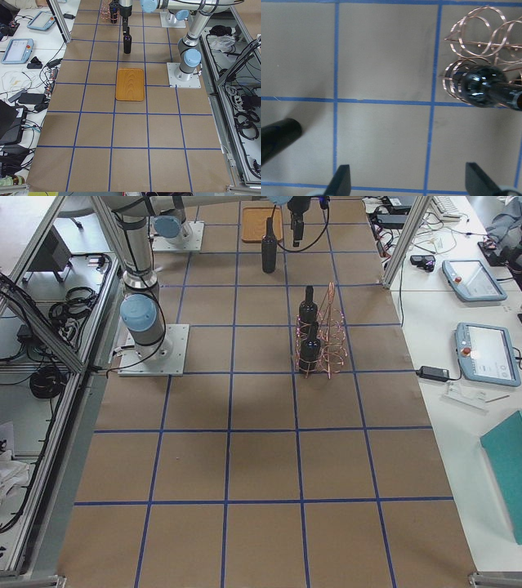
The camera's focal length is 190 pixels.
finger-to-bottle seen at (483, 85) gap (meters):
0.193
